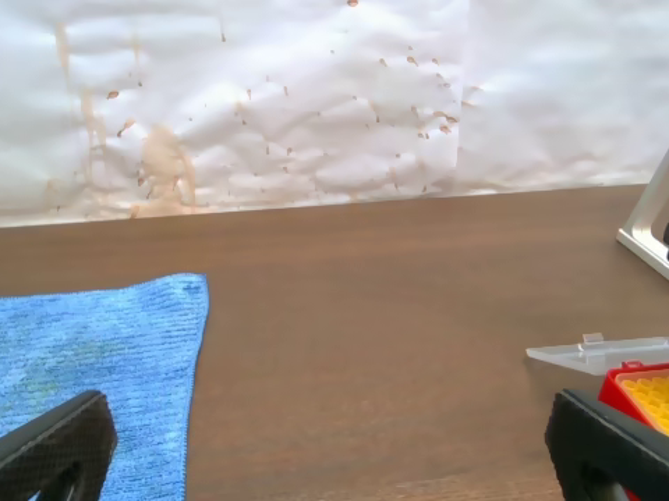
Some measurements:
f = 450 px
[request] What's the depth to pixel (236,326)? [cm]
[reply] About 39.4 cm.
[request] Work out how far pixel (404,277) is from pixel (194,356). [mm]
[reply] It comes to 219 mm.
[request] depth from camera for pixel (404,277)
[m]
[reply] Roughly 0.462 m.
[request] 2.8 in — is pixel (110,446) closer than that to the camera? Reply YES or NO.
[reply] NO.
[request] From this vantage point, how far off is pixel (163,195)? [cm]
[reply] Pixel (163,195) sits about 59.2 cm away.
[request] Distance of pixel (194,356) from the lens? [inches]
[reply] Estimated at 14.0 in.
